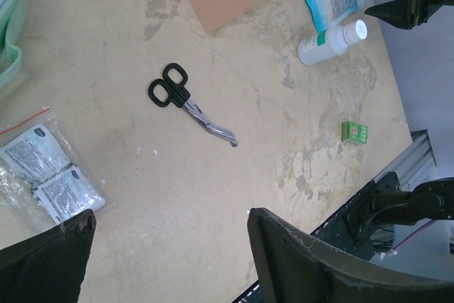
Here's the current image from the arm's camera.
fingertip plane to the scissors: 23.6 cm.
